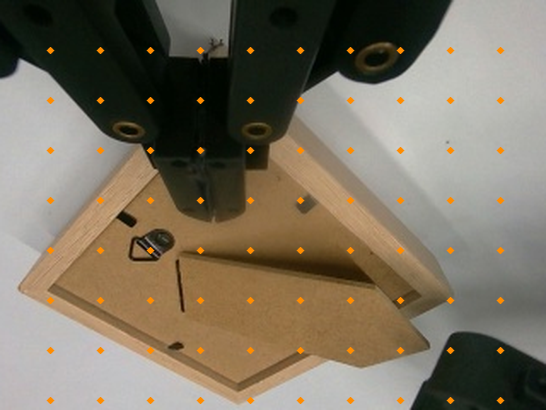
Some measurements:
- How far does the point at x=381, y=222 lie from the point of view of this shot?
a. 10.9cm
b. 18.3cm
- a.
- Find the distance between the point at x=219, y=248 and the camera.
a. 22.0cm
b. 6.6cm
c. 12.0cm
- c.
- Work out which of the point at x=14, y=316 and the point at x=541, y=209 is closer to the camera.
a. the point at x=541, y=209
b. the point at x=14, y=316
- a.
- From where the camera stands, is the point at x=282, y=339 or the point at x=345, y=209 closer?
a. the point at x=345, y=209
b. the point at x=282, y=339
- a.
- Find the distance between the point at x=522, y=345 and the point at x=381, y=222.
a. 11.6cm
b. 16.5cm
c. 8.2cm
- b.
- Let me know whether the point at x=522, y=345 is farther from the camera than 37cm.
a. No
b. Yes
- a.
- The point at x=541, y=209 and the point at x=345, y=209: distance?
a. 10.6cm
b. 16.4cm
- a.
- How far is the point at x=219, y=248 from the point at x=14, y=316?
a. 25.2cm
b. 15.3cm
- b.
